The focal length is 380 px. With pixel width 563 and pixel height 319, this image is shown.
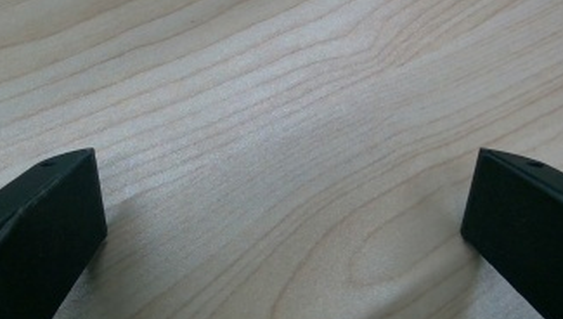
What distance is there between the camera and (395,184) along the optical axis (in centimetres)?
10.7

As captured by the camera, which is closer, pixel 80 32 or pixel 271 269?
pixel 271 269

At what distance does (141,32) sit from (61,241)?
79 millimetres

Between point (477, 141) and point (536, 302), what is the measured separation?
0.175ft

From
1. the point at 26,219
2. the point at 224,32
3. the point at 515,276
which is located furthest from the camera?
the point at 224,32

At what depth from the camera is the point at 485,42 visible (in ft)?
0.436

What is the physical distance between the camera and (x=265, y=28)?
0.126m

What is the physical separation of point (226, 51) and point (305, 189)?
0.053m

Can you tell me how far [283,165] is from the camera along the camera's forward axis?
106 millimetres

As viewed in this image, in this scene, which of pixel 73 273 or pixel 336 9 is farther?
pixel 336 9

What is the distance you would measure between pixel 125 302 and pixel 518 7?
0.528 feet

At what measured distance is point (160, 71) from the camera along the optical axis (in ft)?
0.376

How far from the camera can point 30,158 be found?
9.8 centimetres

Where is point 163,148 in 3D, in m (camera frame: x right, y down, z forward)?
(-0.033, -0.003, 0.104)

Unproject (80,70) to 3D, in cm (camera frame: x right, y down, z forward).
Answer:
(-6.2, -2.8, 11.2)

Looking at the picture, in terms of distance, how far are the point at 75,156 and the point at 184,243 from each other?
0.034m

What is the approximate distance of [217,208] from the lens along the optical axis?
0.098 metres

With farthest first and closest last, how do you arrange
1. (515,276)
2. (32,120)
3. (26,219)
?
(32,120)
(515,276)
(26,219)

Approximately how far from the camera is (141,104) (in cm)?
10.9

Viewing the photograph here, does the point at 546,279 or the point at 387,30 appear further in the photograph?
the point at 387,30

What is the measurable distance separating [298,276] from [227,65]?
6.7 centimetres

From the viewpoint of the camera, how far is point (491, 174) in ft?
0.273

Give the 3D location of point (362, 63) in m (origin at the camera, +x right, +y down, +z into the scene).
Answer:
(0.026, -0.031, 0.124)
